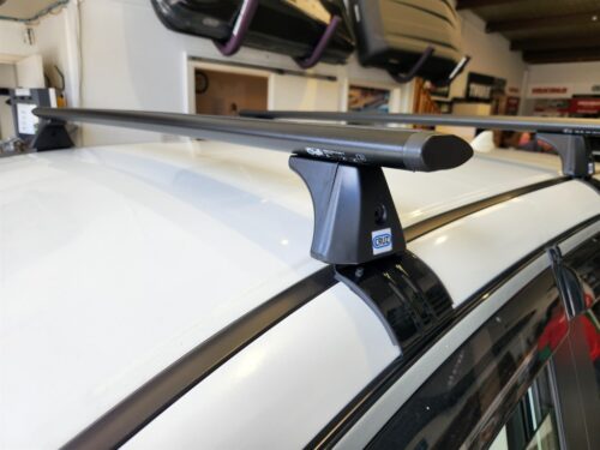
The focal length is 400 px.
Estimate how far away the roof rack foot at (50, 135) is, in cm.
113.7
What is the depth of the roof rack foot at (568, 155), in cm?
86.3
